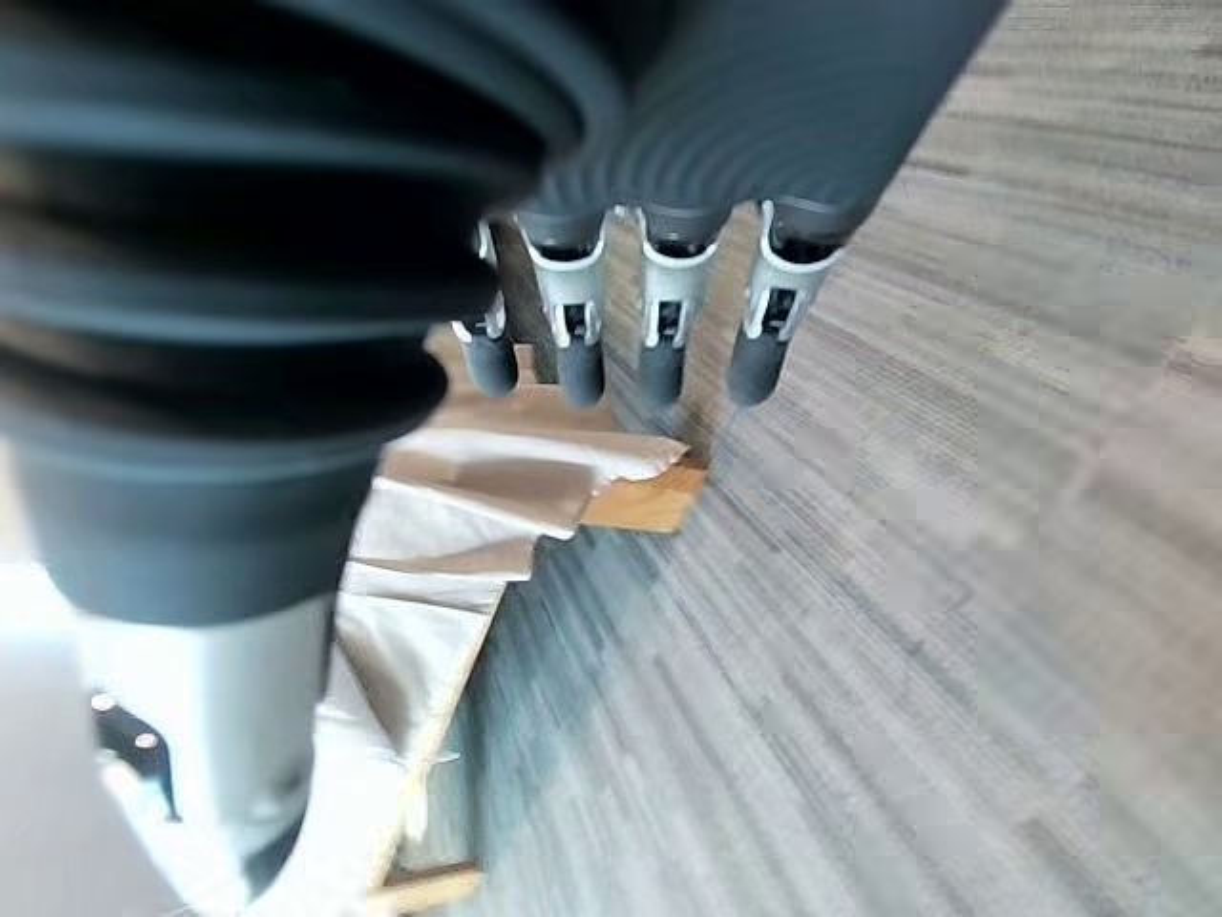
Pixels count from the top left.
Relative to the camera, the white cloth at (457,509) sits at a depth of 29.8 inches.
